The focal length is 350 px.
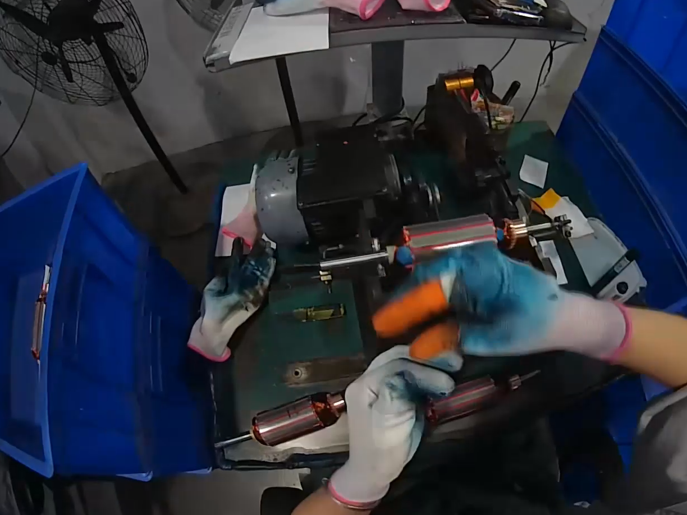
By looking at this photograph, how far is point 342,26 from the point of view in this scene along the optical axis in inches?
12.54

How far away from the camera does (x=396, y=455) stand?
216mm

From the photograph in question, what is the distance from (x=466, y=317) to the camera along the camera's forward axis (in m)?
0.20

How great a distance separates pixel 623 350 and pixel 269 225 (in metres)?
0.41

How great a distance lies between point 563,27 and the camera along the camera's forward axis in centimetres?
31.4

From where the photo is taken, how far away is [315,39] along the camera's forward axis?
12.27 inches

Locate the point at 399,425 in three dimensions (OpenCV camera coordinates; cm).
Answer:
(3.1, 11.3, 21.0)

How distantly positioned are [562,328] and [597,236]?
15.88 inches

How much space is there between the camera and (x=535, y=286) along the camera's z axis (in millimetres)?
192

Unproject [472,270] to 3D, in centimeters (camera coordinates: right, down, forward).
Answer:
(7.5, 0.9, 19.4)

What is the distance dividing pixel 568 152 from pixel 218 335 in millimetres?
701

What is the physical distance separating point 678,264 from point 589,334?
15.11 inches

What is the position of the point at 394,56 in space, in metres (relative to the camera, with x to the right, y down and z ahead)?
(0.076, -0.356, 0.536)

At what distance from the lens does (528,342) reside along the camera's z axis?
0.19 meters

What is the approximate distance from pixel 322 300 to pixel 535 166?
454 millimetres

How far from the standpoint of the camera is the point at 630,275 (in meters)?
0.41

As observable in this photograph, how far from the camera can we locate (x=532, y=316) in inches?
7.27
